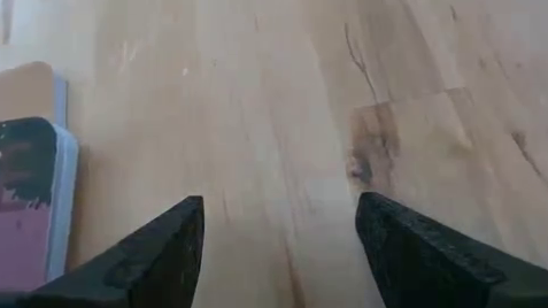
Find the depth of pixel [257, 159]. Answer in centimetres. Around 12.0 centimetres.
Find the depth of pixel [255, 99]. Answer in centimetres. Around 12.7 centimetres.
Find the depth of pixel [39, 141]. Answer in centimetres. Around 12.0 centimetres.
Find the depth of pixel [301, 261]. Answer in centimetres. Around 10.7 centimetres.
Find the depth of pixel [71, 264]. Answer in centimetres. Around 11.5 centimetres.
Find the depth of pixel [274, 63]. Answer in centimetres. Around 13.2 centimetres.
